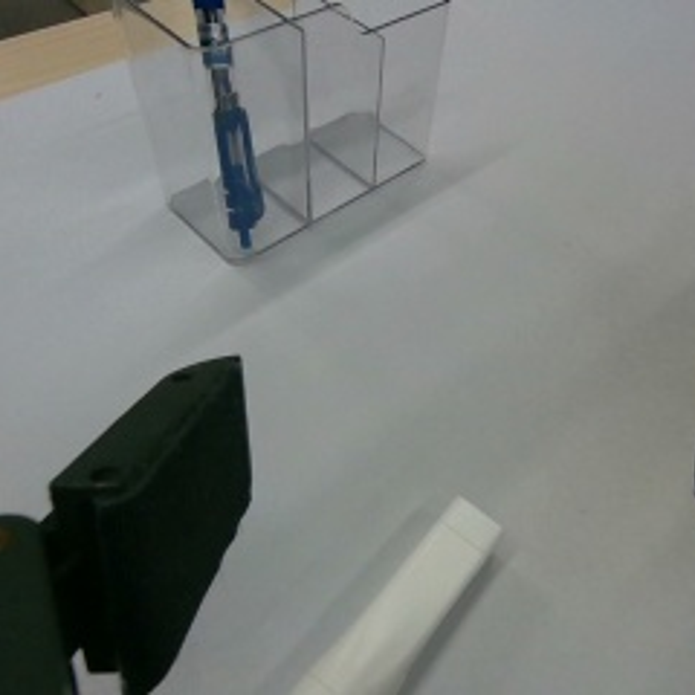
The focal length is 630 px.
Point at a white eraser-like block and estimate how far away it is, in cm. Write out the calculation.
Location: (369, 658)
Edges: (380, 596), (427, 636)
Size in the image = sqrt((427 - 380)^2 + (636 - 596)^2) = 62 px
Actual size ≈ 1.7 cm
Distance = focal length * actual size / size in the image = 630 * 1.7 / 62 = 17.3 cm
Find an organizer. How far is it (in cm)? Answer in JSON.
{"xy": [325, 65], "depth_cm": 24.1}
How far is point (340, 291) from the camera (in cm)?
28.0
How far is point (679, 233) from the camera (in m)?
0.330
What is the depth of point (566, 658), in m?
0.199
